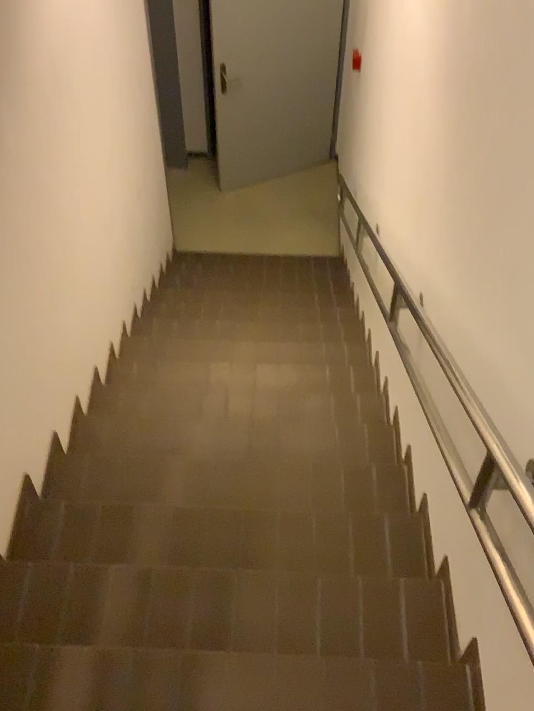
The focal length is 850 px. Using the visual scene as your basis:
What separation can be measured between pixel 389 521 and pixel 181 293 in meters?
2.56

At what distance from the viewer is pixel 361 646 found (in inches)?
78.1

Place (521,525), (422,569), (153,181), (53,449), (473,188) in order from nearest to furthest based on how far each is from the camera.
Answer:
(521,525) → (473,188) → (422,569) → (53,449) → (153,181)

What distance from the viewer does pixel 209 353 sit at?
391 centimetres

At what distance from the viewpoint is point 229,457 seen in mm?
2934

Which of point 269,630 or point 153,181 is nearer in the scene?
point 269,630

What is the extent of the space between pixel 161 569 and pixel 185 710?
529mm

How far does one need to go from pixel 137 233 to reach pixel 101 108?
93 cm

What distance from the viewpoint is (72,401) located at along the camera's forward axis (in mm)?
3096

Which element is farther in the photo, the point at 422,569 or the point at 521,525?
the point at 422,569

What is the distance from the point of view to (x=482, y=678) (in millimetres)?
1775

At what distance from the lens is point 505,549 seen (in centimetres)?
158

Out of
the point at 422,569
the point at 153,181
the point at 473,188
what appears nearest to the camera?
the point at 473,188

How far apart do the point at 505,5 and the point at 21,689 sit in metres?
1.76

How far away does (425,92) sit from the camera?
2.75 metres

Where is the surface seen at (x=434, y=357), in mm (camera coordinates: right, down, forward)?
(467, 6, 2377)

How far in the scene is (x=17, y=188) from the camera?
2366 mm

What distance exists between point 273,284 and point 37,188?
8.31 ft

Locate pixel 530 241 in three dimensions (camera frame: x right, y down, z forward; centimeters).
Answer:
(47, -21, 154)

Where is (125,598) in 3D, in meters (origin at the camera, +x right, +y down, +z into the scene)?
(-0.36, 0.62, 2.15)

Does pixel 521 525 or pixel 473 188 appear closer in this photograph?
pixel 521 525

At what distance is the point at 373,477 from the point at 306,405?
619mm

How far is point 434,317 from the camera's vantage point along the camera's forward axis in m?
2.48
